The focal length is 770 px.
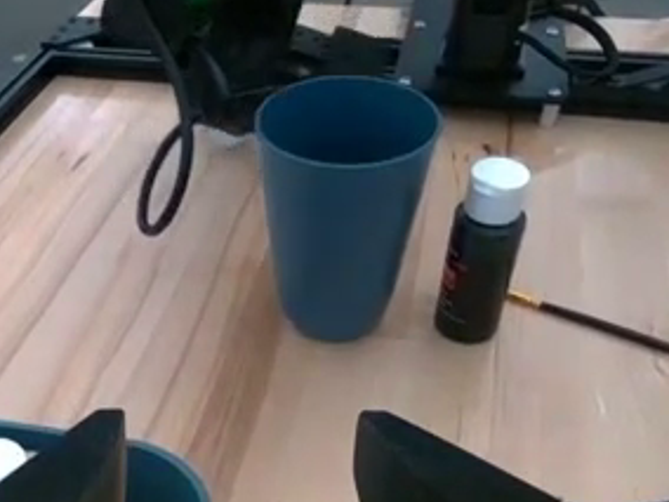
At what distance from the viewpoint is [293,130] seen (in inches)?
15.74

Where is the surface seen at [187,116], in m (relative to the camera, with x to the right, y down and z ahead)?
(-0.086, -0.077, 0.439)

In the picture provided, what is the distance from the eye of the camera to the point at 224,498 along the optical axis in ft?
1.128

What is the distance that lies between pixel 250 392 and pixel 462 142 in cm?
28.5

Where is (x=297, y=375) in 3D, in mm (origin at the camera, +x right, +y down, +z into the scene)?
(-20, 66, 406)

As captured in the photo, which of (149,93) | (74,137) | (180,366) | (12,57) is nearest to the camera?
(180,366)

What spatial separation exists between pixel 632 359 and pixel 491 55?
0.893ft

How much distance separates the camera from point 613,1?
2981 mm

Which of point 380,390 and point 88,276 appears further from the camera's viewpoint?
point 88,276

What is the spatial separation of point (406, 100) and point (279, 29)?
0.121 m

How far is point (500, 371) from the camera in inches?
16.46

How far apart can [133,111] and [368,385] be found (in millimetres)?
341

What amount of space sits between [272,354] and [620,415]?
0.173m

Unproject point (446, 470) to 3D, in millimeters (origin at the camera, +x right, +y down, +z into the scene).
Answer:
(12, 24, 85)

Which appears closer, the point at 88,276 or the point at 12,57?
the point at 88,276

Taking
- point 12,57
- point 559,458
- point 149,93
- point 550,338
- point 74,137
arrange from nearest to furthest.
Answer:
point 559,458, point 550,338, point 74,137, point 149,93, point 12,57

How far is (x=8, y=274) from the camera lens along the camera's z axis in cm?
45.8

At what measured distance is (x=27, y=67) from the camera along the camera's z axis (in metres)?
0.645

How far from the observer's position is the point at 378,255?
0.391 meters

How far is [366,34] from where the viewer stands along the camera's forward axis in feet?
2.309

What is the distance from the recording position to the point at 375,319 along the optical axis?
1.400ft

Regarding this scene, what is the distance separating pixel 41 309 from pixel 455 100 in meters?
0.359

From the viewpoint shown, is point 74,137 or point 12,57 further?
point 12,57
